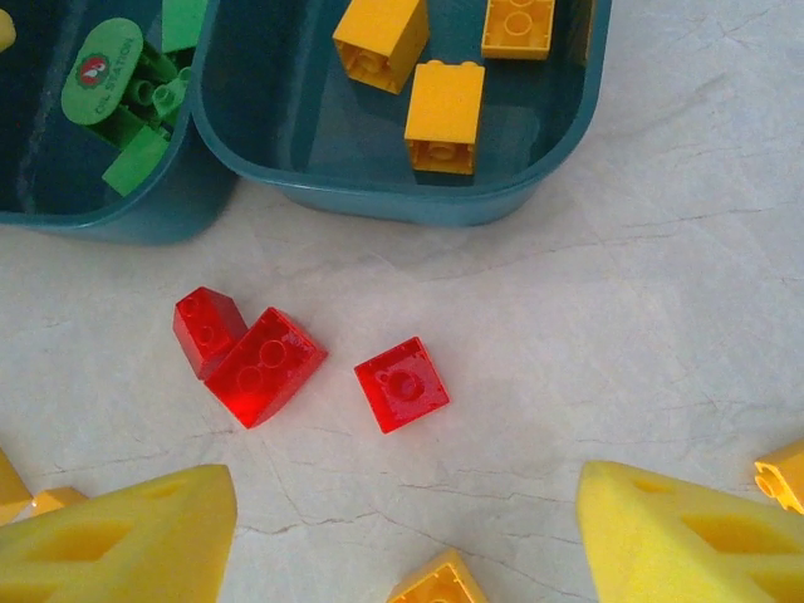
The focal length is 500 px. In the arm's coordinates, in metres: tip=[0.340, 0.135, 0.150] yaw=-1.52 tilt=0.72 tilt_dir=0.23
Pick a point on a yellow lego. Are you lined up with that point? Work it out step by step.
Yellow lego: at (447, 91)
Where the gripper would land if lowered straight down: (449, 452)
Error right in the image: about 0.008 m
Error up in the image: about 0.159 m
Image right, in the arm's axes = (cos(yaw), sin(yaw)) = (cos(-1.52), sin(-1.52)) = (0.051, -0.999)
Image up, in the arm's axes = (-sin(yaw), cos(yaw)) = (0.999, 0.051)
Move = error right * image right + error up * image up = 0.008 * (0.051, -0.999) + 0.159 * (0.999, 0.051) = (0.159, 0.000) m
Goal = tip + move = (0.340, 0.135) + (0.159, 0.000) = (0.499, 0.135) m
Distance to move = sqrt(0.159^2 + 0.000^2) = 0.159 m
Lined up (within 0.02 m)? 0.159 >= 0.02, so no
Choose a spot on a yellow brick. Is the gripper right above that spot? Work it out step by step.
Yellow brick: at (780, 470)
Where the gripper would land if lowered straight down: (449, 452)
Error right in the image: about 0.128 m
Error up in the image: about -0.006 m
Image right, in the arm's axes = (cos(yaw), sin(yaw)) = (cos(-1.52), sin(-1.52)) = (0.051, -0.999)
Image up, in the arm's axes = (-sin(yaw), cos(yaw)) = (0.999, 0.051)
Move = error right * image right + error up * image up = 0.128 * (0.051, -0.999) + (-0.006) * (0.999, 0.051) = (0.001, -0.128) m
Goal = tip + move = (0.340, 0.135) + (0.001, -0.128) = (0.341, 0.007) m
Distance to move = sqrt(0.001^2 + (-0.128)^2) = 0.128 m
Lined up (within 0.02 m)? 0.128 >= 0.02, so no
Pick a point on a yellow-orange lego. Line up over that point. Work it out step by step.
Yellow-orange lego: at (518, 32)
Where the gripper would land if lowered straight down: (449, 452)
Error right in the image: about 0.042 m
Error up in the image: about 0.194 m
Image right, in the arm's axes = (cos(yaw), sin(yaw)) = (cos(-1.52), sin(-1.52)) = (0.051, -0.999)
Image up, in the arm's axes = (-sin(yaw), cos(yaw)) = (0.999, 0.051)
Move = error right * image right + error up * image up = 0.042 * (0.051, -0.999) + 0.194 * (0.999, 0.051) = (0.196, -0.032) m
Goal = tip + move = (0.340, 0.135) + (0.196, -0.032) = (0.536, 0.103) m
Distance to move = sqrt(0.196^2 + (-0.032)^2) = 0.199 m
Lined up to begin with (within 0.02 m)? 0.199 >= 0.02, so no
